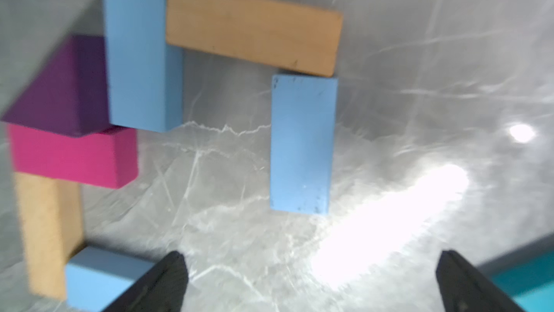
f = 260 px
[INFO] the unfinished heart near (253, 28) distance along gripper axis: 5 centimetres
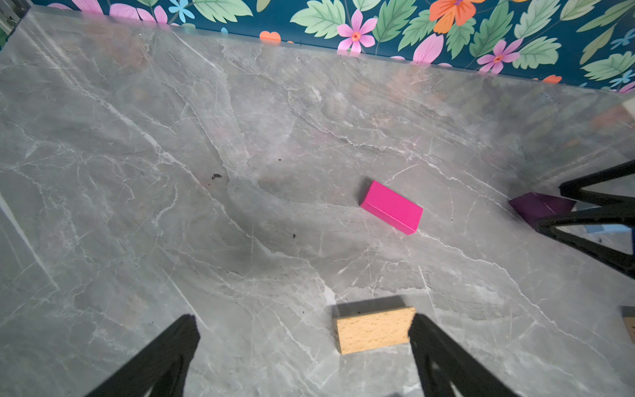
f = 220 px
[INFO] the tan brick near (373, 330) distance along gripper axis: 6 centimetres
